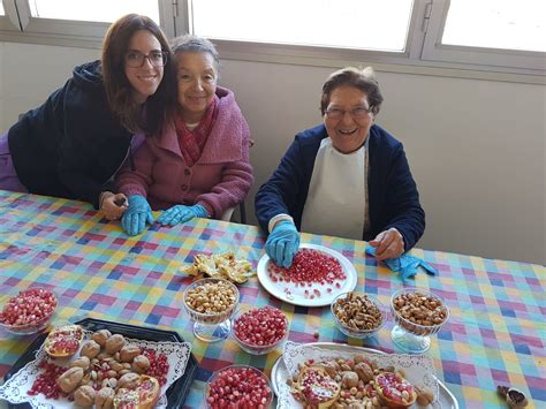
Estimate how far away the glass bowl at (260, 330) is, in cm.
102.4
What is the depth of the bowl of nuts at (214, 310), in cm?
105.2
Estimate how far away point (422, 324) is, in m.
1.04
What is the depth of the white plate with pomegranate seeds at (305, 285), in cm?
125.6
